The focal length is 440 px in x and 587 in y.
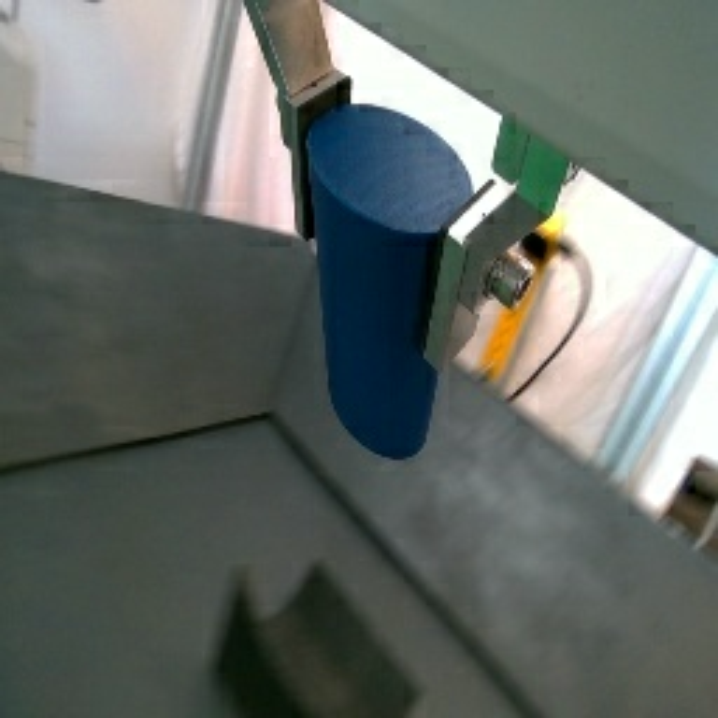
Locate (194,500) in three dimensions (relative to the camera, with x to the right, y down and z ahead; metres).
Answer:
(-0.157, 0.105, 0.441)

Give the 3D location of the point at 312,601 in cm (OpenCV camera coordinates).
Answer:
(-3.3, 15.7, 38.1)

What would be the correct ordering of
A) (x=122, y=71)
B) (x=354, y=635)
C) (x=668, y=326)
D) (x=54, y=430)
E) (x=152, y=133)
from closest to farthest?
(x=354, y=635) → (x=54, y=430) → (x=668, y=326) → (x=122, y=71) → (x=152, y=133)

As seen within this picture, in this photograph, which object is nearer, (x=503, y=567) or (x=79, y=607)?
(x=79, y=607)

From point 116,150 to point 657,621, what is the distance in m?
1.09

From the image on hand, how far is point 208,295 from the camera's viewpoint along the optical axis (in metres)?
0.55

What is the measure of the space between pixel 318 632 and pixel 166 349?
0.29 metres

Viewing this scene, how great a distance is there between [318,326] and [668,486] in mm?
473

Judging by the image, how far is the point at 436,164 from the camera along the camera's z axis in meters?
0.13

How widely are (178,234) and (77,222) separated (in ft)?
0.37

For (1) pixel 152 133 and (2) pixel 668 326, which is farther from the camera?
(1) pixel 152 133

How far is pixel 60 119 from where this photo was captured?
0.85 m

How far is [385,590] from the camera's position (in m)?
0.46

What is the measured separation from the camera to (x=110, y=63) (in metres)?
0.88

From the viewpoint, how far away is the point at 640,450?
0.52m

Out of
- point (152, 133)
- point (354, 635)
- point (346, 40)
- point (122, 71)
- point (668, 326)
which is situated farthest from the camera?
point (152, 133)

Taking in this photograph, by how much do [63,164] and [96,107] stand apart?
10.9 centimetres

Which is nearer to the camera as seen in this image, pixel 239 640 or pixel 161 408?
pixel 239 640

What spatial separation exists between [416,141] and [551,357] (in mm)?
533

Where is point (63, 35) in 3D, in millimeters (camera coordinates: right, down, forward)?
(-536, -458, 812)

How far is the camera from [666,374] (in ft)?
1.69

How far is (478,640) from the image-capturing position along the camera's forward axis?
1.444 feet

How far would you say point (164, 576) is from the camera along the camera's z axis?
0.37m
